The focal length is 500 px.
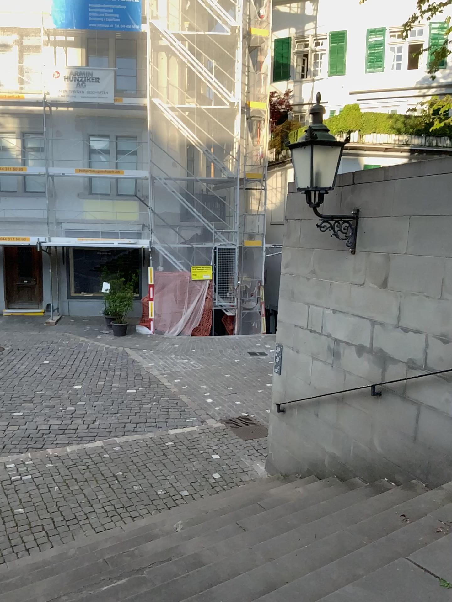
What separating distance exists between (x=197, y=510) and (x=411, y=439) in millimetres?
1976

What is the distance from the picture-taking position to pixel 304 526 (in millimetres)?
3254

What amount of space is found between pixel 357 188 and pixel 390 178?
45 cm

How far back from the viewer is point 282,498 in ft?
13.8

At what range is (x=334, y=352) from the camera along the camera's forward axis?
4.96 metres

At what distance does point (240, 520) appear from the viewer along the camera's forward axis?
384cm

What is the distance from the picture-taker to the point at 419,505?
3.26 m

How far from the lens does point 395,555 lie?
2.39 meters

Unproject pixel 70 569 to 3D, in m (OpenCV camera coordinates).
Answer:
(-1.09, 1.95, 3.57)

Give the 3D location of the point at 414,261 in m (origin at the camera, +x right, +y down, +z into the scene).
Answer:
(1.48, -0.26, 3.93)

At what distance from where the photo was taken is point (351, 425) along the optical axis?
15.2ft

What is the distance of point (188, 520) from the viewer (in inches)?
167

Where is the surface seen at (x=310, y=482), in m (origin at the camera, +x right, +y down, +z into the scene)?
(0.79, 1.74, 4.66)

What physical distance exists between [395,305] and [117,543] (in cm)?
294

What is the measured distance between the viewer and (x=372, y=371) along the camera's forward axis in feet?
14.4
